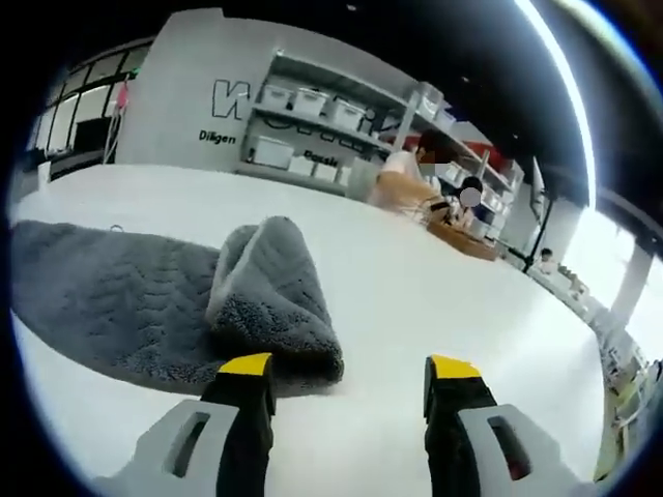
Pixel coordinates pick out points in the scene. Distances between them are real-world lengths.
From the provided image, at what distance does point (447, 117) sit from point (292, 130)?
76.85 inches

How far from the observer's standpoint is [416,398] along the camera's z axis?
14.2cm

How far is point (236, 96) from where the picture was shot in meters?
1.741

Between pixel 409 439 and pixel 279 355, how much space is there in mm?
107

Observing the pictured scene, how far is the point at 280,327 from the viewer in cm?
13.0

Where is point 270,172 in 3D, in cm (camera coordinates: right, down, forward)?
(-69.6, -81.1, 187.7)

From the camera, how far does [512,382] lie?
0.175 m

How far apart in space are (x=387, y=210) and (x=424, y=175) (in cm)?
34.4

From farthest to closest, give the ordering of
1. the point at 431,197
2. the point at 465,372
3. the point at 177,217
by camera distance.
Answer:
1. the point at 431,197
2. the point at 177,217
3. the point at 465,372

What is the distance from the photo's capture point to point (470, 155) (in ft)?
8.797

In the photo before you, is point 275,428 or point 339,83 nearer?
point 275,428

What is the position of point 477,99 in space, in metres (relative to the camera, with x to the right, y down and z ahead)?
(2.013, -2.414, 2.221)

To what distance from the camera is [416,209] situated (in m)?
1.150

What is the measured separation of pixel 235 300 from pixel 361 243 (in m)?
0.349

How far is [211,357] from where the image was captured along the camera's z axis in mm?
114

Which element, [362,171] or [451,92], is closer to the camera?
[362,171]

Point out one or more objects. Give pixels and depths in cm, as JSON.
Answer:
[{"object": "seated person", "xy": [414, 171], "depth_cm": 115.3}]

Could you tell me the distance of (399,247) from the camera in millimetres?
527
